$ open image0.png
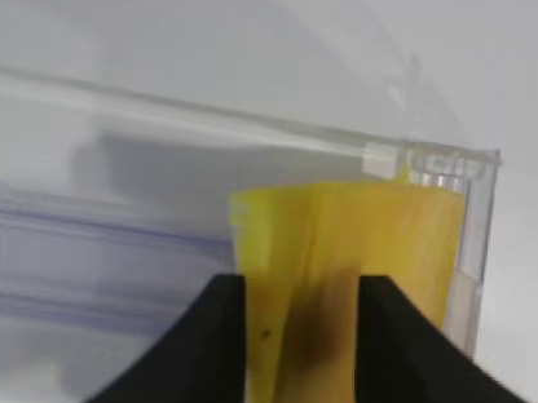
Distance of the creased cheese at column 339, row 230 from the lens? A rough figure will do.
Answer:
around 128mm
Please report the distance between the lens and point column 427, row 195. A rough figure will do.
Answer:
around 151mm
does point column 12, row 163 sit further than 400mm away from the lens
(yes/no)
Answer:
no
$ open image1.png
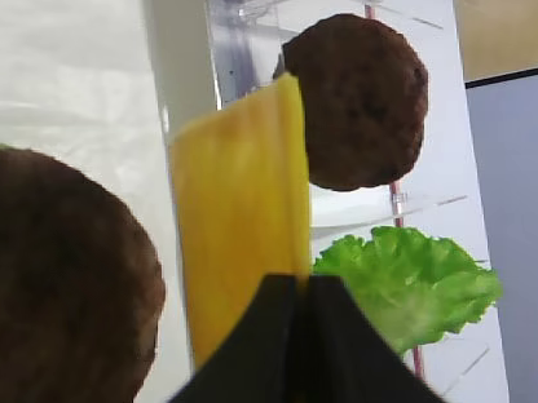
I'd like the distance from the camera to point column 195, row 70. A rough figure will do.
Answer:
around 279mm
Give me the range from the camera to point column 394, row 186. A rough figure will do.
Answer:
around 465mm
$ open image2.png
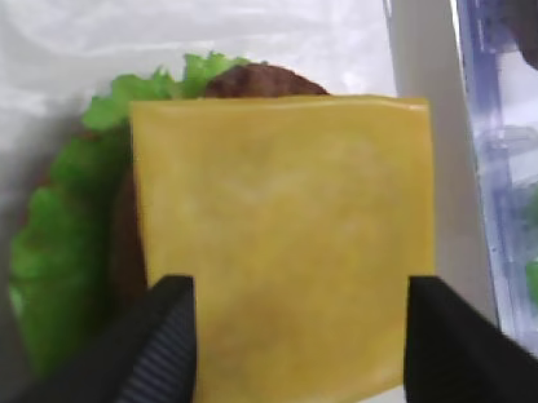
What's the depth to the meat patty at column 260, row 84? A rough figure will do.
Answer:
around 160mm
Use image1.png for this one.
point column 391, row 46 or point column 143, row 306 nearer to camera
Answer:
point column 143, row 306
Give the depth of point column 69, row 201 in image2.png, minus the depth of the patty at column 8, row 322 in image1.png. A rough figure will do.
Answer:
-24mm
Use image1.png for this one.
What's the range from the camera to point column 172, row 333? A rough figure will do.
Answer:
around 273mm
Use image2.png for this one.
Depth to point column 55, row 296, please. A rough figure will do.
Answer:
around 150mm
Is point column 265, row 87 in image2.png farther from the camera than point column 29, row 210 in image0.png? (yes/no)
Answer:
no
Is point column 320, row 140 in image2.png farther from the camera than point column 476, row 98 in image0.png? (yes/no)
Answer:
no
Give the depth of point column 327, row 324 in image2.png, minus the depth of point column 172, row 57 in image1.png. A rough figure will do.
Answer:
-116mm
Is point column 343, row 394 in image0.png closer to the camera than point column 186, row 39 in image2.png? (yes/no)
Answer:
yes
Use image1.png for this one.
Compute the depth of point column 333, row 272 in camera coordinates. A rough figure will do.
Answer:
around 332mm
